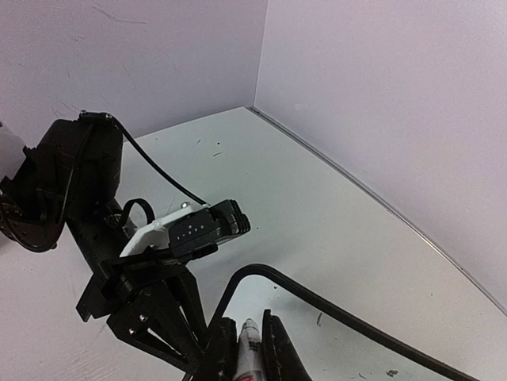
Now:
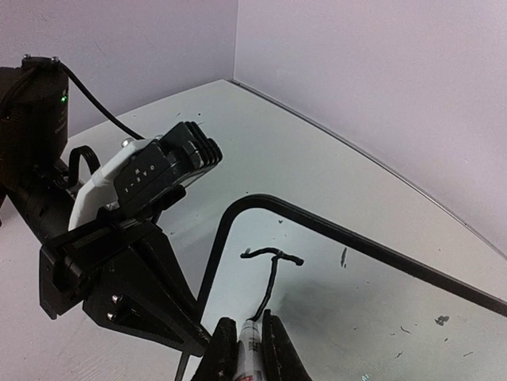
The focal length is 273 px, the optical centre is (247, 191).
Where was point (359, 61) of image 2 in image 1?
[374, 105]
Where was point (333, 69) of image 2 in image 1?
[349, 110]
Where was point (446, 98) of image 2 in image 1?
[453, 149]
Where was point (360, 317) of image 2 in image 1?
[329, 362]
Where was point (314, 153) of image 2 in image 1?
[323, 191]
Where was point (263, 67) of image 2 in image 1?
[282, 100]
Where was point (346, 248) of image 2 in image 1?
[321, 313]
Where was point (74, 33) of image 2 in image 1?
[104, 55]
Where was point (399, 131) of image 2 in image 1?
[406, 175]
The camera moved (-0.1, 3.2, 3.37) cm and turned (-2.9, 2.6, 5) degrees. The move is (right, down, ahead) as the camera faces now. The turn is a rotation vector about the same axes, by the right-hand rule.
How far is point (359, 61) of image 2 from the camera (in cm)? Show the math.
Match in image 1: (374, 105)
Lens distortion: too large to triangulate
Estimated depth ~ 45.7 cm
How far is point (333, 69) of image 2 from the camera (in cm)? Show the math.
Match in image 1: (349, 110)
Lens distortion: too large to triangulate
Estimated depth ~ 50.9 cm
